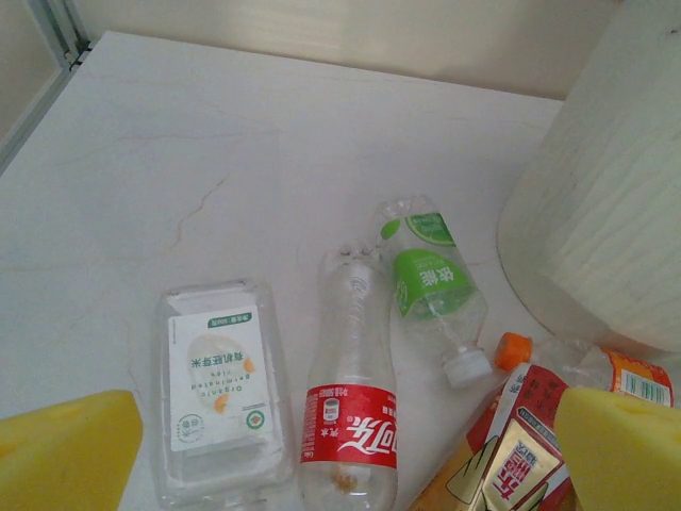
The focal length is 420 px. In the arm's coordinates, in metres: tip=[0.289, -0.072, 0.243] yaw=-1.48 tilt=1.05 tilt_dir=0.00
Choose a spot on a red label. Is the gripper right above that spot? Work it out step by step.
Red label: pixel (348, 426)
Spot straight below the gripper: (303, 491)
Error right in the picture: about 0.024 m
Error up in the picture: about 0.033 m
Picture right, in the arm's axes = (cos(yaw), sin(yaw)) = (cos(-1.48), sin(-1.48)) = (0.091, -0.996)
Picture up, in the arm's axes = (-sin(yaw), cos(yaw)) = (0.996, 0.091)
Move = error right * picture right + error up * picture up = 0.024 * (0.091, -0.996) + 0.033 * (0.996, 0.091) = (0.035, -0.021) m
Target = tip + move = (0.289, -0.072) + (0.035, -0.021) = (0.324, -0.093) m
Length of the move = sqrt(0.035^2 + (-0.021)^2) = 0.041 m
Lined up (within 0.02 m)? 0.041 >= 0.02, so no
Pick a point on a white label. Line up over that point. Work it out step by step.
White label: pixel (218, 380)
Spot straight below the gripper: (303, 491)
Error right in the picture: about -0.059 m
Error up in the picture: about 0.062 m
Picture right, in the arm's axes = (cos(yaw), sin(yaw)) = (cos(-1.48), sin(-1.48)) = (0.091, -0.996)
Picture up, in the arm's axes = (-sin(yaw), cos(yaw)) = (0.996, 0.091)
Move = error right * picture right + error up * picture up = -0.059 * (0.091, -0.996) + 0.062 * (0.996, 0.091) = (0.056, 0.064) m
Target = tip + move = (0.289, -0.072) + (0.056, 0.064) = (0.345, -0.008) m
Length of the move = sqrt(0.056^2 + 0.064^2) = 0.085 m
Lined up before the move (within 0.02 m)? 0.085 >= 0.02, so no
